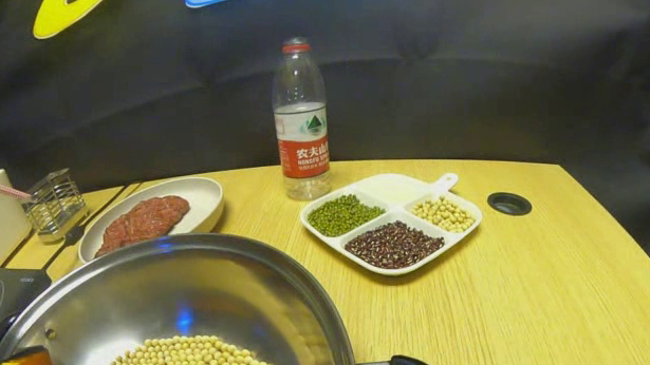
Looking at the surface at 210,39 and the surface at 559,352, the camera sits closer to the surface at 559,352.
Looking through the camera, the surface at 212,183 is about 46 cm away.
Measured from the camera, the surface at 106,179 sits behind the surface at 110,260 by 39 cm.
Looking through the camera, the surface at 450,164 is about 49 cm away.
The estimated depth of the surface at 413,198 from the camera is 37 cm.
